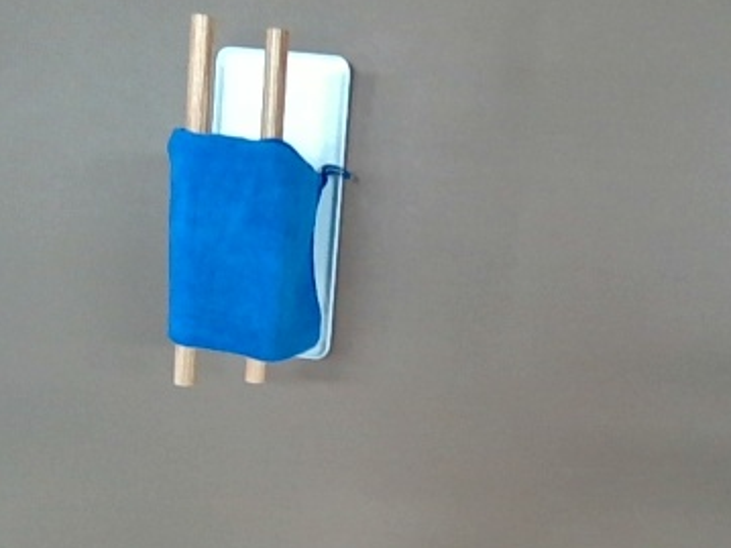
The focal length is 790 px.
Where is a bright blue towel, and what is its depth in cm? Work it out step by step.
Position in the image: (243, 194)
Endpoints: (243, 355), (246, 141)
Apparent size = sqrt((246 - 243)**2 + (355 - 141)**2) = 214 px
Real size ~ 14.3 cm
Depth = focal length * real size / apparent size = 790 * 14.3 / 214 = 52.8 cm
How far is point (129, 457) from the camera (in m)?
0.674
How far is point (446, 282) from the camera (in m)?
0.639
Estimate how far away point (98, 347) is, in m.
0.662
